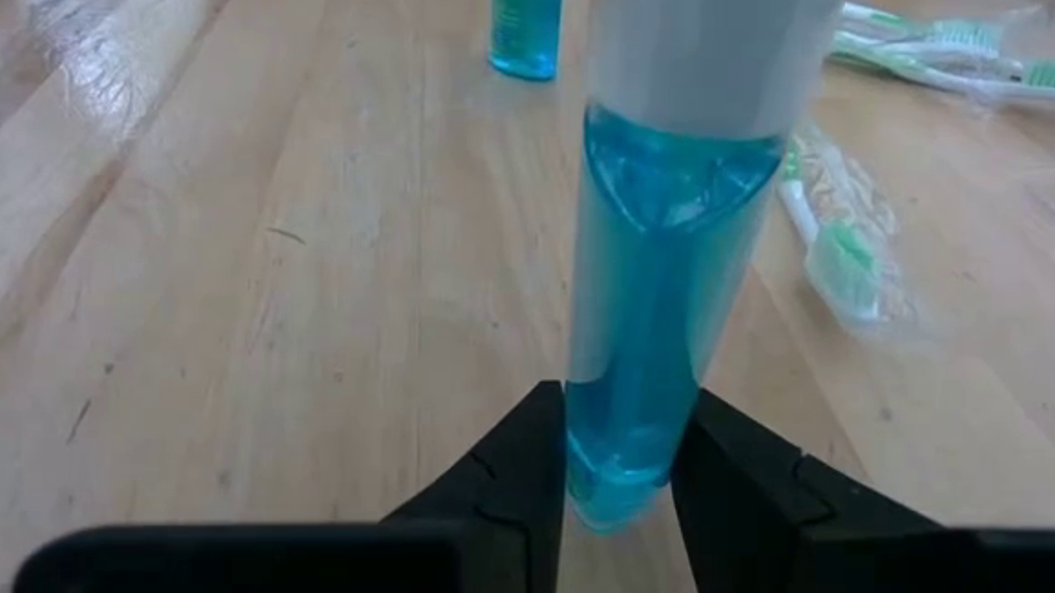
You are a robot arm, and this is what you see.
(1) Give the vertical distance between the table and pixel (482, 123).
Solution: Its height is 0.000 m.
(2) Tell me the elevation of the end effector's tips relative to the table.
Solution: The drop is 0.021 m.
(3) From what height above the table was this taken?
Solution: It's 0.112 m up.
